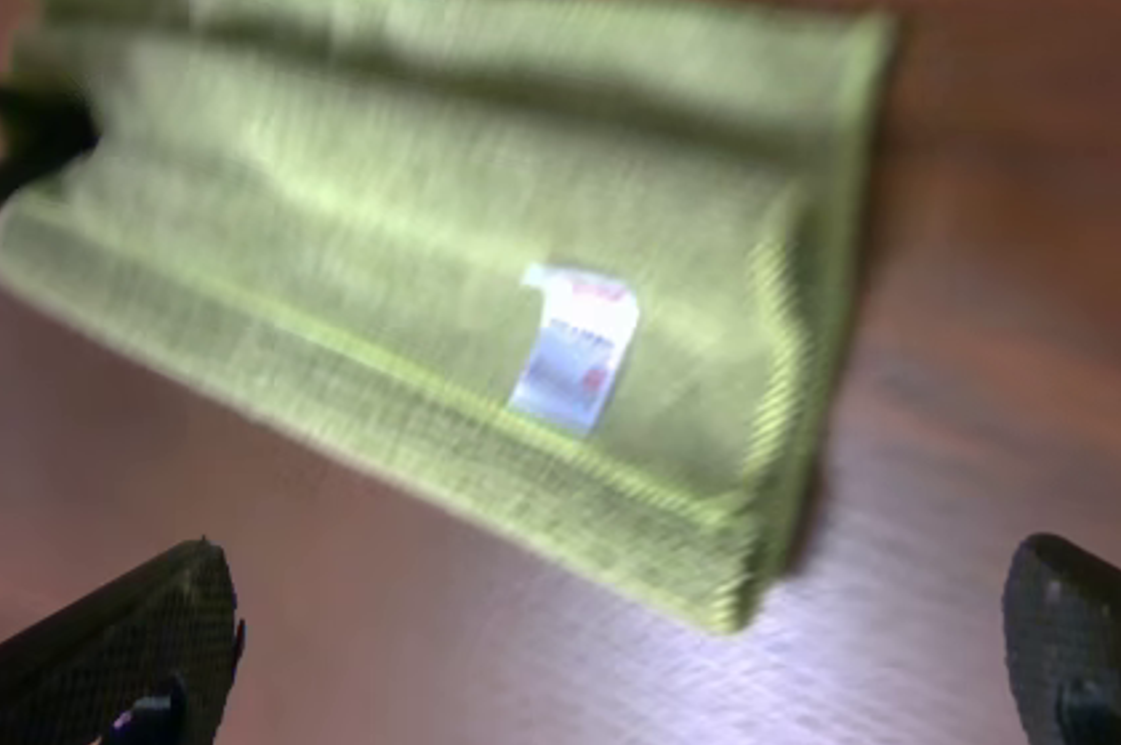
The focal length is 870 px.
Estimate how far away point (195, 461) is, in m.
0.28
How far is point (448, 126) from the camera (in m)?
0.21
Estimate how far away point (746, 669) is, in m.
0.18
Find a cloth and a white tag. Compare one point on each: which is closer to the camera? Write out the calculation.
Cloth: pixel (392, 134), depth ≈ 21.4 cm
White tag: pixel (589, 323), depth ≈ 19.3 cm
Comparison: 19.3 < 21.4
Answer: white tag
